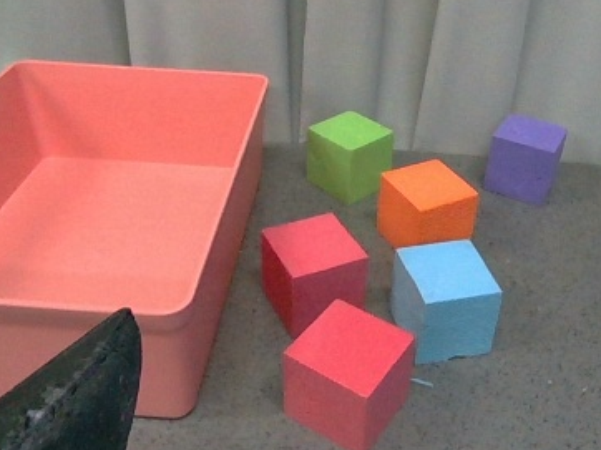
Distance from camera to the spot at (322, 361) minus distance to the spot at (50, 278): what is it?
-152 mm
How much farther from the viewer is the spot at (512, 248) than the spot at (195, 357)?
173 mm
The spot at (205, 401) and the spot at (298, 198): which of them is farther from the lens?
The spot at (298, 198)
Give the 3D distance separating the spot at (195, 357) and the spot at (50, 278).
193 mm
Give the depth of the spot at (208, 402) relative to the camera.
441 mm
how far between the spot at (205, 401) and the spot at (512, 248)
304 mm
